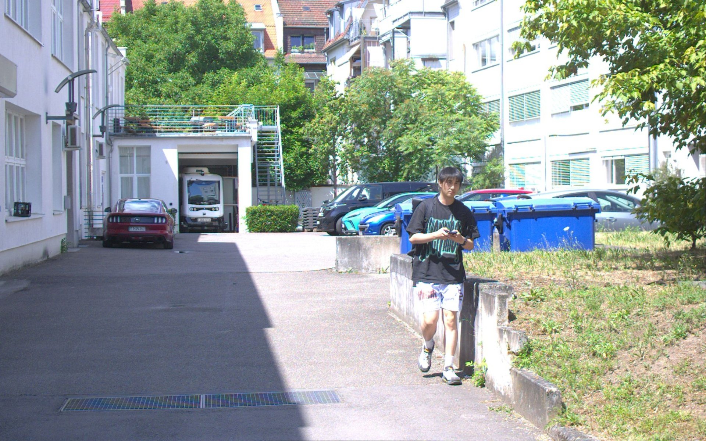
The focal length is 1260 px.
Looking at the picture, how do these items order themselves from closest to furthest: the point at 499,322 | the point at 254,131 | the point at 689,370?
the point at 689,370
the point at 499,322
the point at 254,131

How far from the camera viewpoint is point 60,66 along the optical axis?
28659 millimetres

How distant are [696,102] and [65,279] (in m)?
13.9

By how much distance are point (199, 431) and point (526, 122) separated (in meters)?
50.2

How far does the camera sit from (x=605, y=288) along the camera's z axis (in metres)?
10.6

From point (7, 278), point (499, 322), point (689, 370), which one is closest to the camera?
point (689, 370)

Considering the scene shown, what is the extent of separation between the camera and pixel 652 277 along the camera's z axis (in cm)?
1144

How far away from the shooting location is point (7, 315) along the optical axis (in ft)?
54.1

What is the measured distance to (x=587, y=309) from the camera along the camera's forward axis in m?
9.70

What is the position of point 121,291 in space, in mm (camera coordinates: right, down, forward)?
(-3645, 1193, 20036)

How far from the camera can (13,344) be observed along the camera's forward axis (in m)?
13.2

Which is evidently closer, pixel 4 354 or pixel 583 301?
pixel 583 301

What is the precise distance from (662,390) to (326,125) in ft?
163

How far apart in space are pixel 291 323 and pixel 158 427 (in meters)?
6.13

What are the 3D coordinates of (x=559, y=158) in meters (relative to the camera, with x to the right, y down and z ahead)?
(8.83, -2.41, 53.23)

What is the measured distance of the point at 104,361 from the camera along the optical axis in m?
11.9

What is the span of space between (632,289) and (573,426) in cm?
289

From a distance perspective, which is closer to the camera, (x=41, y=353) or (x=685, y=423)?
(x=685, y=423)

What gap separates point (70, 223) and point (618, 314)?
22.4 m

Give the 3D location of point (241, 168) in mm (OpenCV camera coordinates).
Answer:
(-5381, -2333, 62269)

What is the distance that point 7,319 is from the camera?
15.8 m

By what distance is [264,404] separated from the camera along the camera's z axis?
31.8ft

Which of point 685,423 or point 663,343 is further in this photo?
point 663,343
